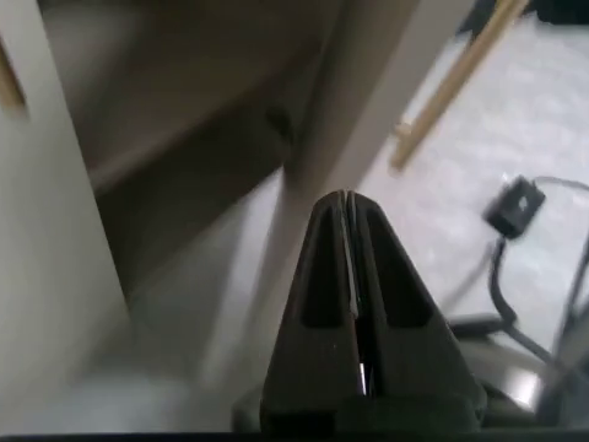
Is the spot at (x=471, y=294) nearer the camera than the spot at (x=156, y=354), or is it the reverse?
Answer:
spot at (x=156, y=354)
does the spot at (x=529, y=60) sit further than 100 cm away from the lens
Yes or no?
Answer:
yes
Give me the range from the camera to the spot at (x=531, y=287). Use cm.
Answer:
100
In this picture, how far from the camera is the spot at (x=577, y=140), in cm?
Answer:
142
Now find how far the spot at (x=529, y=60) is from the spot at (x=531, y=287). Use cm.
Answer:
109
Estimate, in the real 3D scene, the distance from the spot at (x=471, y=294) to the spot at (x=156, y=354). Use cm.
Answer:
71
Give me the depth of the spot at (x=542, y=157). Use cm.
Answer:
130
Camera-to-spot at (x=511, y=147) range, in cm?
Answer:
127
